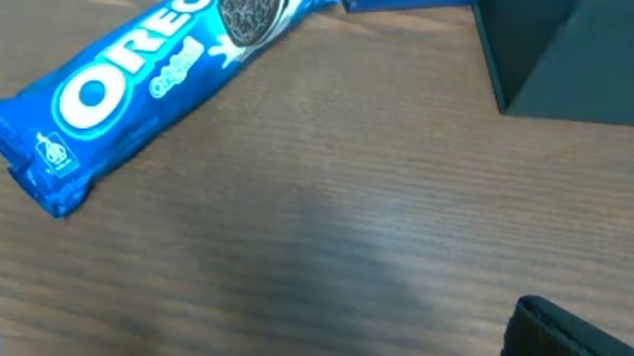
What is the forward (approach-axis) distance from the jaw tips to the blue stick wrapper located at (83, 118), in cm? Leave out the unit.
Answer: 12.4
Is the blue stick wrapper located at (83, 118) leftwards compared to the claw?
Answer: Yep.
